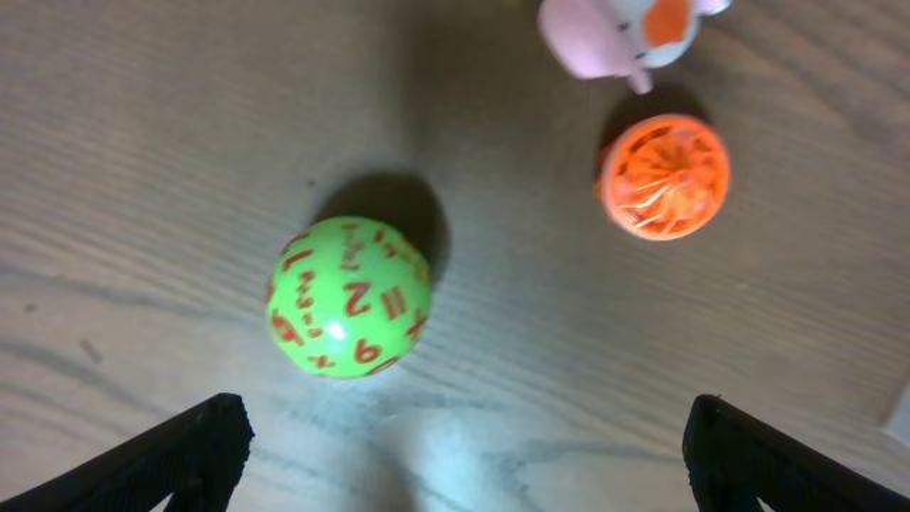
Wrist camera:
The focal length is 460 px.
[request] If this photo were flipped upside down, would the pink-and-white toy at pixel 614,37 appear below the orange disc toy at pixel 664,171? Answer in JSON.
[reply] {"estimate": "yes"}
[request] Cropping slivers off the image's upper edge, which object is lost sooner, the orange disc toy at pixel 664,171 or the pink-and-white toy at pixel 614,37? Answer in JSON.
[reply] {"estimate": "the pink-and-white toy"}
